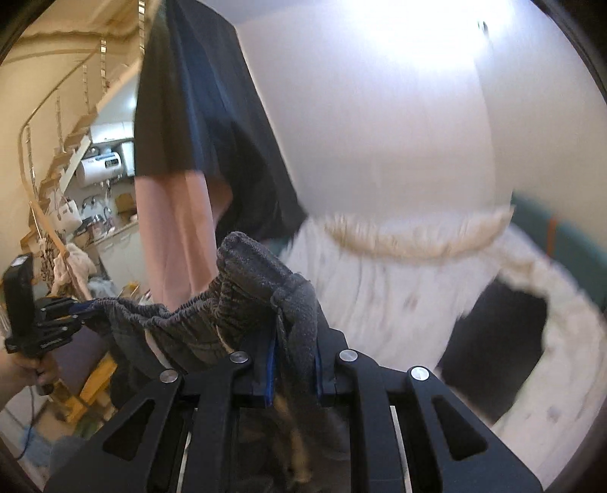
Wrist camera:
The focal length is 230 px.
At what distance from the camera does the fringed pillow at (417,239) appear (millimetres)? Looks like 966 mm.
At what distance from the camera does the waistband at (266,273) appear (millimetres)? Looks like 116 mm.
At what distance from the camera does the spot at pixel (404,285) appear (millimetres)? Looks like 799 mm.
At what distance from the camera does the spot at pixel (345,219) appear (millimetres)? Looks like 1229 mm.
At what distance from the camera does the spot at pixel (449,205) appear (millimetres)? Looks like 1362 mm.
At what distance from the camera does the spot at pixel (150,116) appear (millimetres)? Looks like 635 mm.
